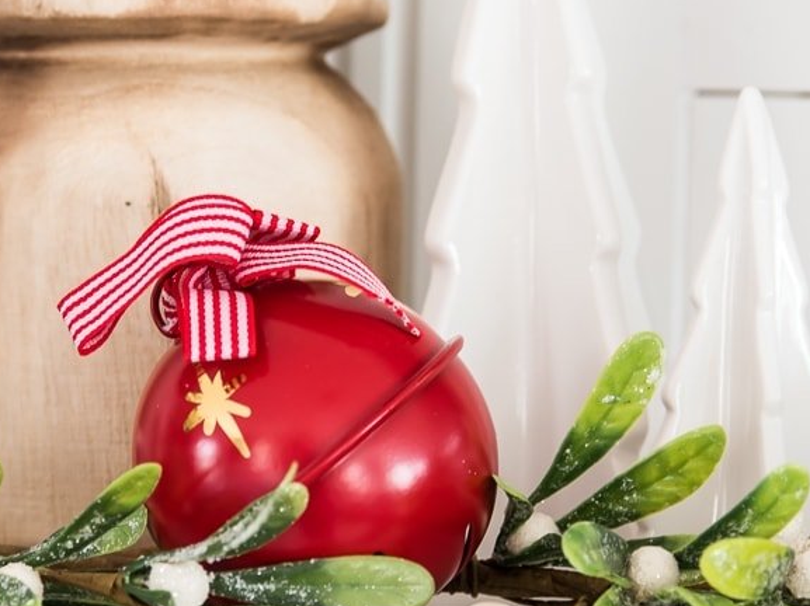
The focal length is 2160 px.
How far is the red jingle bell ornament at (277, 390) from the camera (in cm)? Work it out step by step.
Edge pixels: (76, 351), (459, 351)
Real size ~ 9.3 cm
Size in pixels = 459 - 76 = 383 px
Distance = focal length * real size / size in pixels = 2160 * 9.3 / 383 = 52.4 cm
